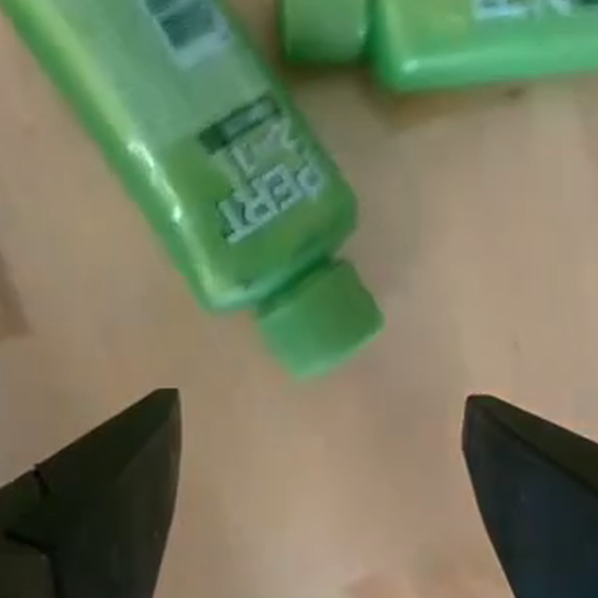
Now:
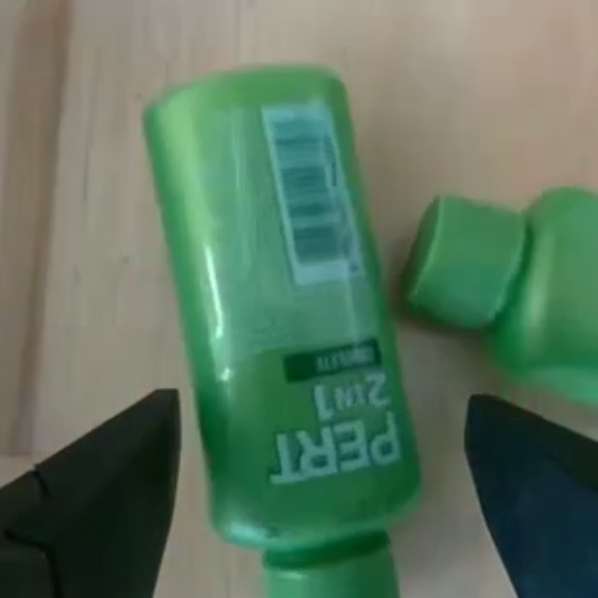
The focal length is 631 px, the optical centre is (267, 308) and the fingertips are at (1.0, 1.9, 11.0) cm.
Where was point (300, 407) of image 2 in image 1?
[227, 172]
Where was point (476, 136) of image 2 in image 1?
out of view
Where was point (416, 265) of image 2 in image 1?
[282, 19]
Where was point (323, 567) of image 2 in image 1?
[300, 294]
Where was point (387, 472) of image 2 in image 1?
[321, 197]
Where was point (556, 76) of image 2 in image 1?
out of view
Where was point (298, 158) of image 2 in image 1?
out of view
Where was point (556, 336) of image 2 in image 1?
[418, 34]
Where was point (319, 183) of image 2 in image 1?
out of view
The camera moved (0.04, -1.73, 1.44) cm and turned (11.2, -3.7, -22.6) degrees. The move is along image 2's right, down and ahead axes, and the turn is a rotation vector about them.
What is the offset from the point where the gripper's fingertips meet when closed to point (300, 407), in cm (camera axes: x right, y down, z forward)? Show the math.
Same point in image 1: (227, 172)
Lens distortion: small
Without the rotation = (227, 172) rotated by (-11.2, 3.7, 22.6) degrees = (298, 297)
Parallax in y = 297 - 407 = -110 px
Pixels from centre = 297 - 308 = -11 px
Depth = (focal length * move down - pixels from centre * move ahead) / parallax = (631 * (-1.73) - (-11) * 1.44) / (-110) = (-1091.63 - (-15.84)) / (-110) = -1075.79 / (-110) = 9.8 cm
Right of the camera = (x - centre x) * depth / focal length = (300 - 267) * 9.8 / 631 = 0.5 cm
Down from the camera = (y - centre y) * depth / focal length = (407 - 308) * 9.8 / 631 = 1.5 cm
Offset = (right, down, depth) - fingertips = (0.5, 1.5, 9.8) - (1.0, 1.9, 11.0) = (-0.5, -0.4, -1.2) cm
Between the fingers? yes
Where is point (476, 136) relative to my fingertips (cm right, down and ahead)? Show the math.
Same point in image 1: out of view, so can't triangulate
Depth ~ 13.2 cm
Right of the camera = (x - centre x) * depth / focal length = (476 - 267) * 13.2 / 631 = 4.4 cm
Down from the camera = (y - centre y) * depth / focal length = (136 - 308) * 13.2 / 631 = -3.6 cm
Offset = (right, down, depth) - fingertips = (4.4, -3.6, 13.2) - (1.0, 1.9, 11.0) = (3.4, -5.5, 2.2) cm
Between the fingers? no
